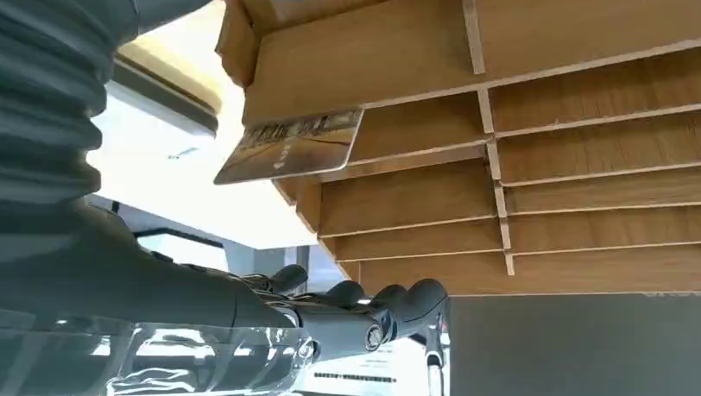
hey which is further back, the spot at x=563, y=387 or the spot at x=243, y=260 the spot at x=243, y=260
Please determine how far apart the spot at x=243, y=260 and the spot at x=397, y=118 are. 145.4 cm
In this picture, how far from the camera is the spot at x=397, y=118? 17.0 cm
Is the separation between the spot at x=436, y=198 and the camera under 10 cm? no
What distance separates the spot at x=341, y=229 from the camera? 21.5 cm
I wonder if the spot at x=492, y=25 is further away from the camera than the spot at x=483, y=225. no
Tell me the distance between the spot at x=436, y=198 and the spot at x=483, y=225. 3.3 cm
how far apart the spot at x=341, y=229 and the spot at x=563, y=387 19.6 cm
